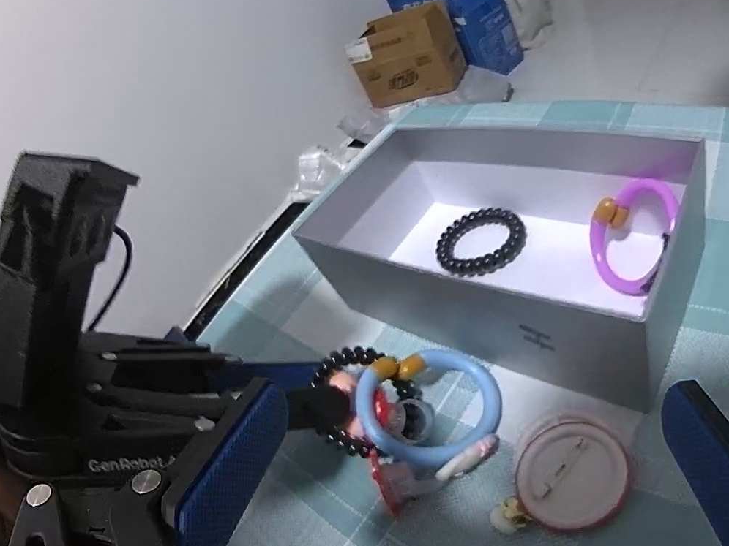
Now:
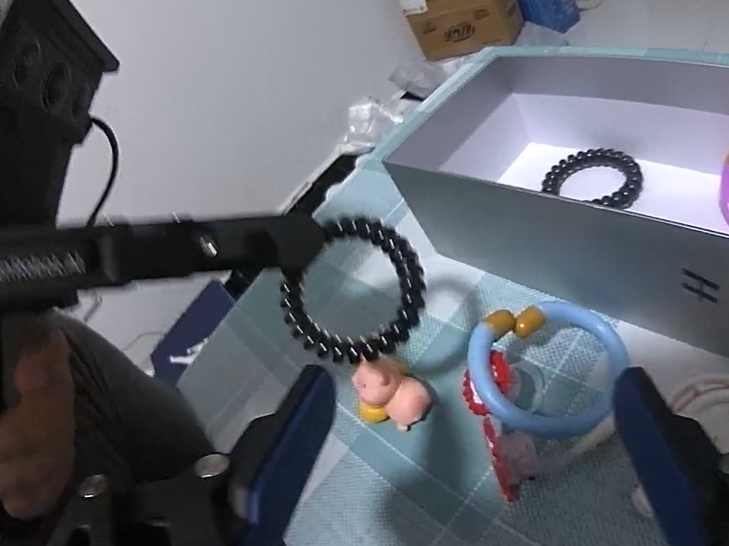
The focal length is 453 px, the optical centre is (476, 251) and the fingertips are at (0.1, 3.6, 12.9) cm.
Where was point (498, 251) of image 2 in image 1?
[391, 308]
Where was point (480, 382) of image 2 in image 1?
[364, 418]
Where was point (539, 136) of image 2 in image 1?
[441, 196]
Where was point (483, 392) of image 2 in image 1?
[366, 426]
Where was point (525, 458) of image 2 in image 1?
[403, 482]
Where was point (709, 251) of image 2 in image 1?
[531, 312]
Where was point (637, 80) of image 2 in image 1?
[521, 146]
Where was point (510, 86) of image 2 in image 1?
[412, 155]
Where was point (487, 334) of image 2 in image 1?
[373, 377]
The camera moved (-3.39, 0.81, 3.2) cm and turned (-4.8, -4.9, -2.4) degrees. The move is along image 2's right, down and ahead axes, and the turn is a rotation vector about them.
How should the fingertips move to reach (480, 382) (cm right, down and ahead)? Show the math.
In image 1: (364, 418)
Lens distortion: too large to triangulate
Depth by eye ≈ 13.8 cm
Right of the camera = (x - centre x) × depth / focal length = (480 - 476) × 13.8 / 453 = 0.1 cm
Down from the camera = (y - centre y) × depth / focal length = (382 - 251) × 13.8 / 453 = 4.0 cm
From the fingertips = (right, down, depth) - fingertips = (0.1, 4.0, 13.8) - (0.1, 3.6, 12.9) = (0.0, 0.4, 0.9) cm
Would closing now pinch that exact spot? maybe
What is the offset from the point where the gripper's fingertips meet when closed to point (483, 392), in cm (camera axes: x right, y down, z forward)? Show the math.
In image 1: (366, 426)
Lens distortion: too large to triangulate
Depth by eye ≈ 13.6 cm
Right of the camera ≈ 0.2 cm
Down from the camera ≈ 4.4 cm
From the fingertips = (right, down, depth) - fingertips = (0.2, 4.4, 13.6) - (0.1, 3.6, 12.9) = (0.1, 0.8, 0.7) cm
Would closing now pinch that exact spot? yes
